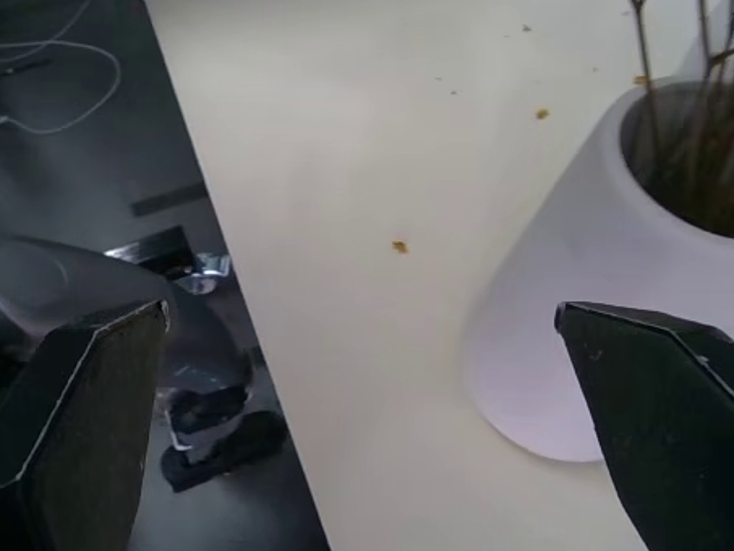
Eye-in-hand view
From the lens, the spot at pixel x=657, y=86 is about seventeen centimetres away.
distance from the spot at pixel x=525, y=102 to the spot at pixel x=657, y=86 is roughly twenty centimetres
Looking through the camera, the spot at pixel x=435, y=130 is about thirty-five centimetres away.
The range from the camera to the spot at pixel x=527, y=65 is thirty-seven centimetres.
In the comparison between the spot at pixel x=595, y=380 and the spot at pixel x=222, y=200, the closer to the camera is the spot at pixel x=595, y=380.
